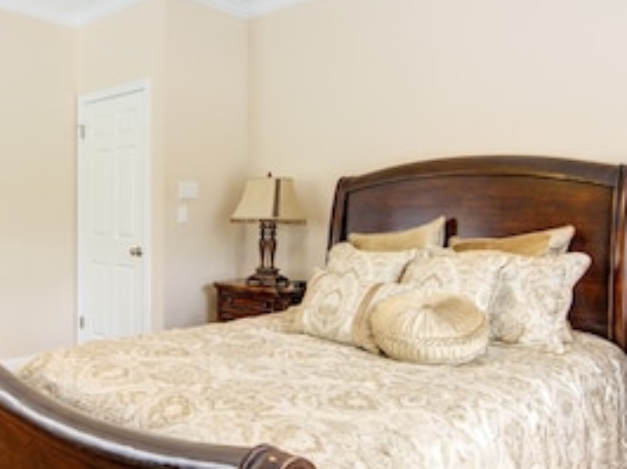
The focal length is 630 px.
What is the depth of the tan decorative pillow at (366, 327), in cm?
238.7
